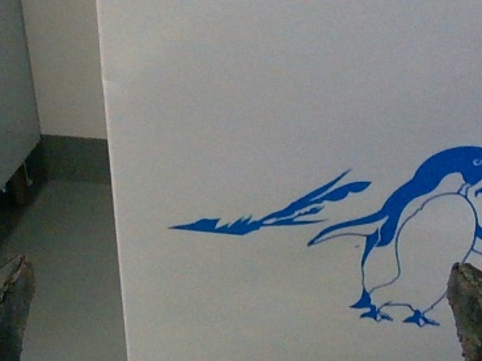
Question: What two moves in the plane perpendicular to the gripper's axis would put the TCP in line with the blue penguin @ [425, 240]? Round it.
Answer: It's 12 cm right and 11 cm down.

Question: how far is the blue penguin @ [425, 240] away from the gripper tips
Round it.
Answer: Close to 23 cm.

